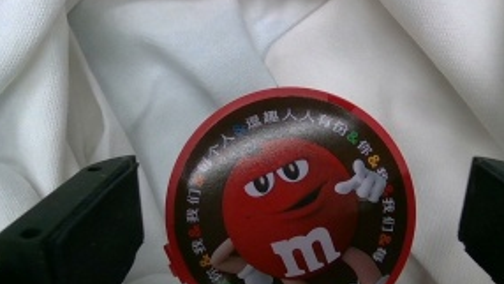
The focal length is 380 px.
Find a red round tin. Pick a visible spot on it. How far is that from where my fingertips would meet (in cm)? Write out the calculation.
Where the fingertips would meet: at (311, 181), depth ~ 11.2 cm
Red round tin: at (291, 205), depth ~ 9.3 cm
Forward = object depth - fingertip depth = 9.3 - 11.2 = -1.9 cm
Right of the fingertips ~ -0.6 cm
Down from the fingertips ~ 0.5 cm
Total distance = sqrt(forward**2 + right**2 + down**2) = sqrt((-1.9)**2 + (-0.6)**2 + 0.5**2) = 2.1 cm
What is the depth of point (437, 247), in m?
0.147
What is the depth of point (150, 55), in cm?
17.0
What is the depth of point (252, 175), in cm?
9.4
